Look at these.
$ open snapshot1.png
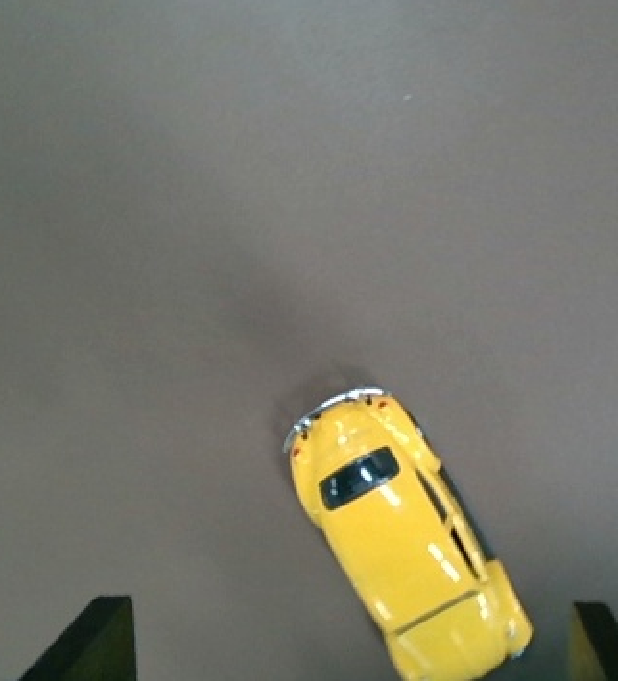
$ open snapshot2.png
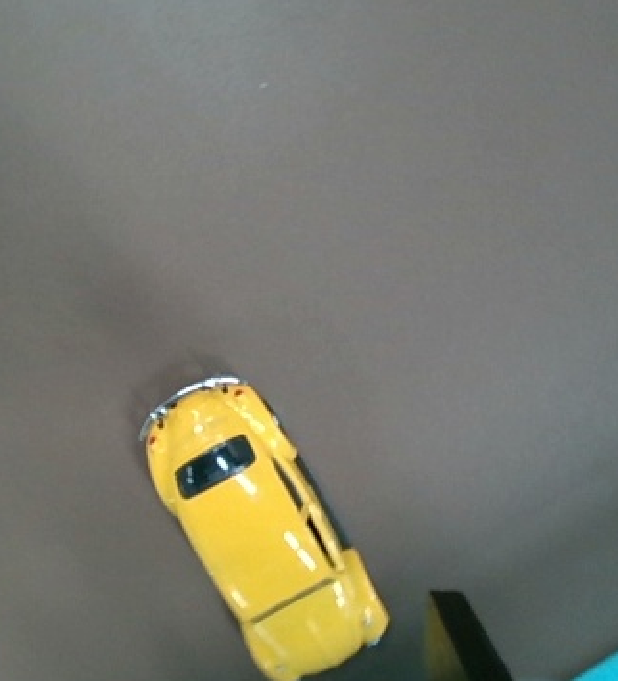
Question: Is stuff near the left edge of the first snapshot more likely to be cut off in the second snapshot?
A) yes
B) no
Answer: A

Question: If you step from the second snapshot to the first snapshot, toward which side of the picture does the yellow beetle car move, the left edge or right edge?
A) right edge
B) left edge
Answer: A

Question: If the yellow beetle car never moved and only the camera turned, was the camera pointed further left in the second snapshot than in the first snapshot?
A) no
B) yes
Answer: A

